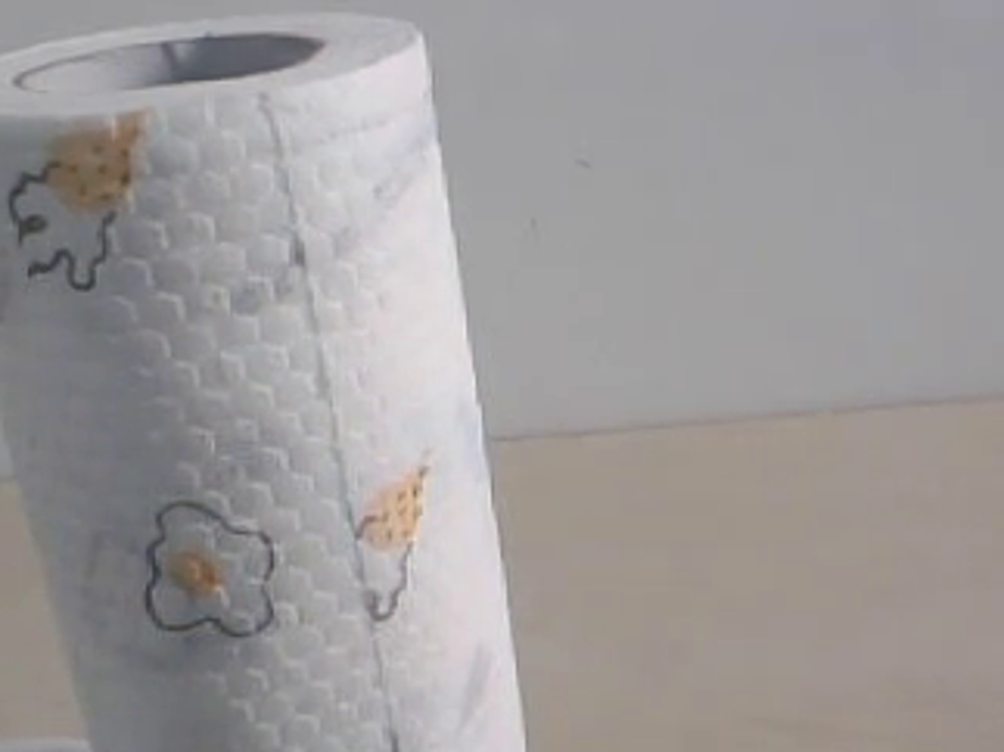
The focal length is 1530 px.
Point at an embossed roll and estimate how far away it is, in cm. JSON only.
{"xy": [200, 225], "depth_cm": 22.2}
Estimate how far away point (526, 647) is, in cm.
54.7
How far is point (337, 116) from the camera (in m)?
0.23
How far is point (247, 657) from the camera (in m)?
0.25
